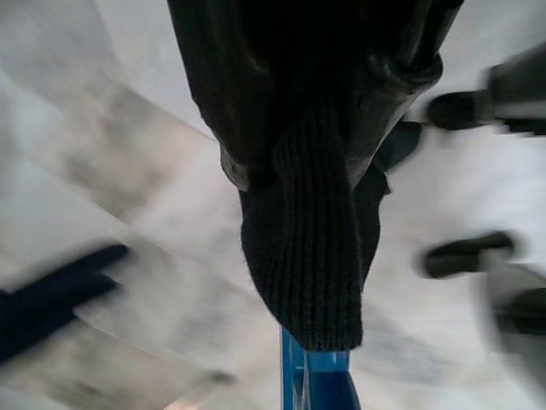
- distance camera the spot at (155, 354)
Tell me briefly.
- 89 centimeters from the camera.
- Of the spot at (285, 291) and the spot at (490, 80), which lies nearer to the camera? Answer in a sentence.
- The spot at (285, 291) sits closer.
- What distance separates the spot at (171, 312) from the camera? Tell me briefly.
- Looks like 86 centimeters.
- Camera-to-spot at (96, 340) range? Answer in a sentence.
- It's roughly 91 centimeters from the lens.
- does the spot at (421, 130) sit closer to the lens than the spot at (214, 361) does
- Yes.
